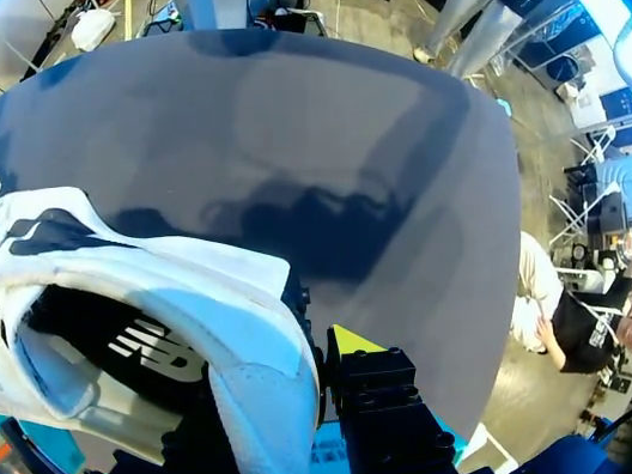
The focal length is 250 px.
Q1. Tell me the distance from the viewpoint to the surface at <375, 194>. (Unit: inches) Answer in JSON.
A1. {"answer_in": 13.7}

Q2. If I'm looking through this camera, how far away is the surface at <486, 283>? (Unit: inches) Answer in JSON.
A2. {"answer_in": 15.7}

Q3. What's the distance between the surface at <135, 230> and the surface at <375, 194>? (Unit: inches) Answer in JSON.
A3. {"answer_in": 13.4}

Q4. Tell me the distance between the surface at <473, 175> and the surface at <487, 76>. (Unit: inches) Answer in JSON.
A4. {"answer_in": 76.3}

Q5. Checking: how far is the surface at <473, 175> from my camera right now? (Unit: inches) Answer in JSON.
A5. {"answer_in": 15.4}

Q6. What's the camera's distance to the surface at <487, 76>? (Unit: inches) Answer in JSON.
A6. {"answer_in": 55.3}

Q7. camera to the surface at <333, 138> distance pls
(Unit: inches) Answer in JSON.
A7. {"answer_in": 13.3}

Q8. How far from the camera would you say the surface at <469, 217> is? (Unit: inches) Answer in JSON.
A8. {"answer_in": 15.3}

